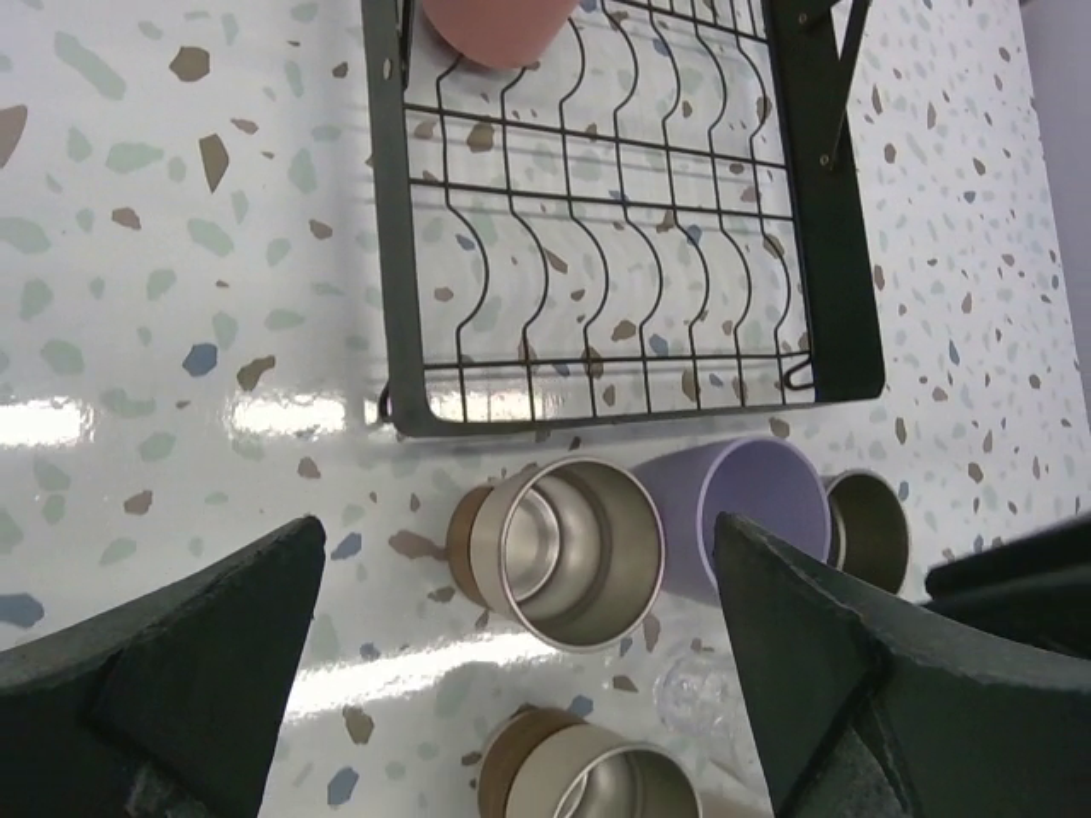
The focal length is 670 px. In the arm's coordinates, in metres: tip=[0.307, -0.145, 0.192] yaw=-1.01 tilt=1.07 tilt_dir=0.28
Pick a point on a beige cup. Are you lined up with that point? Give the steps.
Beige cup: pixel (554, 546)
Where the gripper would land if lowered straight down: (357, 521)
Offset right in the picture ≈ 0.091 m
Offset up in the picture ≈ -0.011 m
Picture right, in the arm's axes = (cos(yaw), sin(yaw)) = (cos(-1.01), sin(-1.01)) = (0.532, -0.847)
Picture up, in the arm's axes = (-sin(yaw), cos(yaw)) = (0.847, 0.532)
Move = offset right × picture right + offset up × picture up = 0.091 × (0.532, -0.847) + (-0.011) × (0.847, 0.532) = (0.039, -0.083) m
New position = tip + move = (0.307, -0.145) + (0.039, -0.083) = (0.346, -0.228) m
Distance to move = √(0.039² + (-0.083)²) = 0.092 m
Lined up (within 0.02 m)? 0.092 ≥ 0.02, so no
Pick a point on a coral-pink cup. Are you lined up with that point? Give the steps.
Coral-pink cup: pixel (498, 33)
Where the gripper would land if lowered straight down: (357, 521)
Offset right in the picture ≈ 0.044 m
Offset up in the picture ≈ 0.233 m
Picture right, in the arm's axes = (cos(yaw), sin(yaw)) = (cos(-1.01), sin(-1.01)) = (0.532, -0.847)
Picture up, in the arm's axes = (-sin(yaw), cos(yaw)) = (0.847, 0.532)
Move = offset right × picture right + offset up × picture up = 0.044 × (0.532, -0.847) + 0.233 × (0.847, 0.532) = (0.221, 0.087) m
New position = tip + move = (0.307, -0.145) + (0.221, 0.087) = (0.528, -0.058) m
Distance to move = √(0.221² + 0.087²) = 0.238 m
Lined up (within 0.02 m)? 0.238 ≥ 0.02, so no
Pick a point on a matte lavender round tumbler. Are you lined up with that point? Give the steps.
Matte lavender round tumbler: pixel (759, 478)
Where the gripper would land if lowered straight down: (357, 521)
Offset right in the picture ≈ 0.172 m
Offset up in the picture ≈ 0.022 m
Picture right, in the arm's axes = (cos(yaw), sin(yaw)) = (cos(-1.01), sin(-1.01)) = (0.532, -0.847)
Picture up, in the arm's axes = (-sin(yaw), cos(yaw)) = (0.847, 0.532)
Move = offset right × picture right + offset up × picture up = 0.172 × (0.532, -0.847) + 0.022 × (0.847, 0.532) = (0.110, -0.134) m
New position = tip + move = (0.307, -0.145) + (0.110, -0.134) = (0.417, -0.279) m
Distance to move = √(0.110² + (-0.134)²) = 0.173 m
Lined up (within 0.02 m)? 0.173 ≥ 0.02, so no
